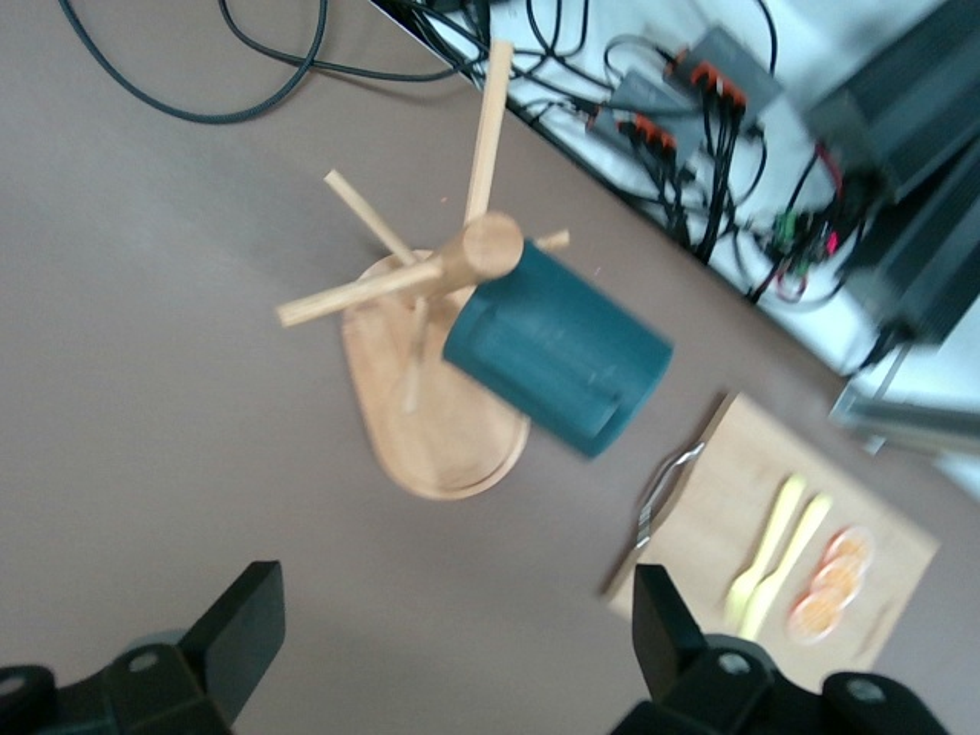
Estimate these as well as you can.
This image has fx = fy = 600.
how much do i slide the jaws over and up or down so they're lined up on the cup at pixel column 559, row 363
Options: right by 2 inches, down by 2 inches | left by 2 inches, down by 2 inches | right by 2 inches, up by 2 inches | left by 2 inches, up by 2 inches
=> right by 2 inches, up by 2 inches
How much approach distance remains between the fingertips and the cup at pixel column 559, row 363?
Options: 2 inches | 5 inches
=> 5 inches
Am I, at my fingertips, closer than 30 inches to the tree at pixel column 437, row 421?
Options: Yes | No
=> Yes
